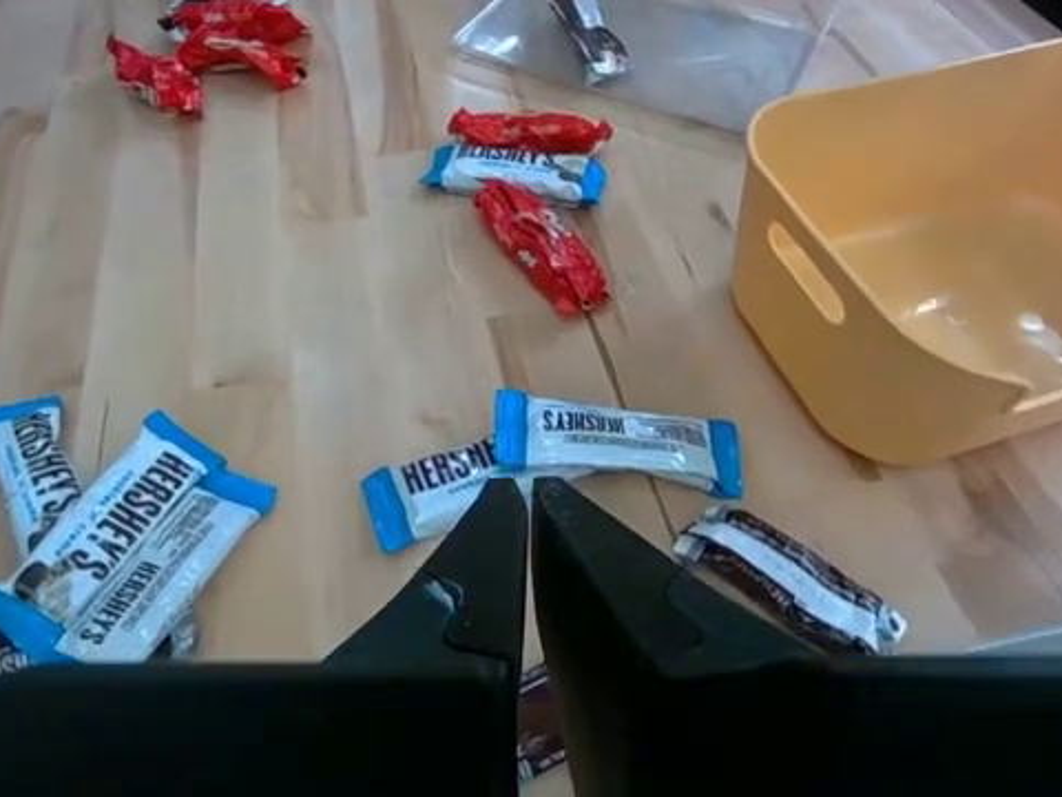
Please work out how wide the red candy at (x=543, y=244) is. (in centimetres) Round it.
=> That'd be about 3 cm.
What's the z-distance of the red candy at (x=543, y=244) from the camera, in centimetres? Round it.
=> Somewhere near 33 cm.
